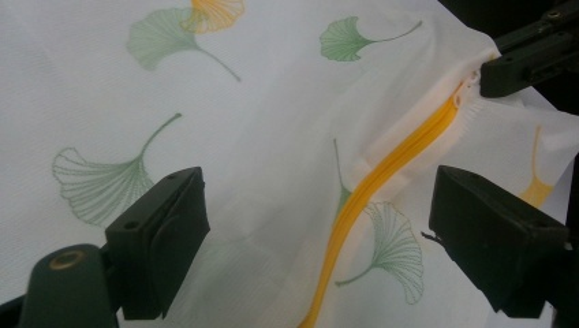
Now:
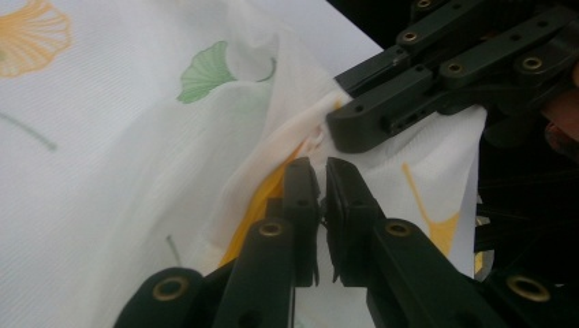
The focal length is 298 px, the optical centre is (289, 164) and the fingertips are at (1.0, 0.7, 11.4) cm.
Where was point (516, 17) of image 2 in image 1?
out of view
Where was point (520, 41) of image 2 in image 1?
out of view
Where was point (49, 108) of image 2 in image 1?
[235, 53]
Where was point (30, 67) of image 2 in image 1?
[223, 25]
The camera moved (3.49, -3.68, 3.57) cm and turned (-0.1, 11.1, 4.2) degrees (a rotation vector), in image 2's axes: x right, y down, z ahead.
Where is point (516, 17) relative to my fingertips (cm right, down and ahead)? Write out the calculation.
Same point in image 1: out of view, so can't triangulate
Depth ≈ 13.5 cm
Right of the camera ≈ 10.4 cm
Down from the camera ≈ -6.8 cm
From the fingertips = (right, down, depth) − fingertips = (10.4, -6.8, 13.5) − (1.0, 0.7, 11.4) = (9.4, -7.5, 2.1) cm
Between the fingers? no
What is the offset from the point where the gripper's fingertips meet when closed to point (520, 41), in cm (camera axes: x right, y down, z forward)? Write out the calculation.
Same point in image 1: out of view, so can't triangulate
Depth ≈ 12.0 cm
Right of the camera = (x − centre x) × depth ÷ focal length = (520 − 289) × 12.0 ÷ 298 = 9.3 cm
Down from the camera = (y − centre y) × depth ÷ focal length = (41 − 164) × 12.0 ÷ 298 = -5.0 cm
From the fingertips = (right, down, depth) − fingertips = (9.3, -5.0, 12.0) − (1.0, 0.7, 11.4) = (8.3, -5.7, 0.6) cm
Between the fingers? no
